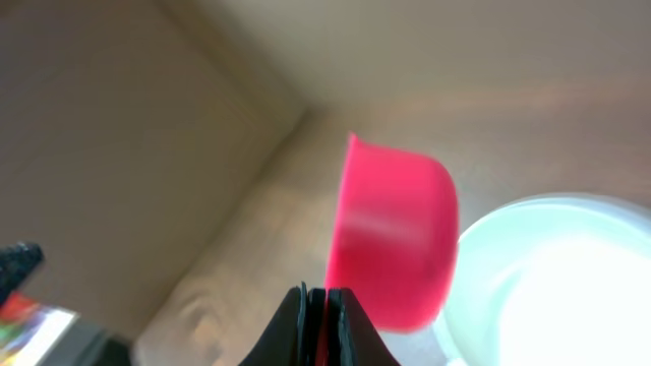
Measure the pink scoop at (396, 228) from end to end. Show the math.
True size ≈ 6.6 cm
Edge pixels: (381, 327), (409, 153)
Size in pixels = √((409 − 381)² + (327 − 153)²) = 176 px
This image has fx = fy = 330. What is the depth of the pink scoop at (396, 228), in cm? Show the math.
Distance = focal length × true size ÷ size in pixels = 330 × 6.6 ÷ 176 = 12.4 cm
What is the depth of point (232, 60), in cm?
84.5
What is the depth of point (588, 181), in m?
0.37
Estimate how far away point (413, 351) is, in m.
0.38
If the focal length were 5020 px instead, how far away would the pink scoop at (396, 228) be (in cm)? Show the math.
Distance = focal length × true size ÷ size in pixels = 5020 × 6.6 ÷ 176 = 188.2 cm
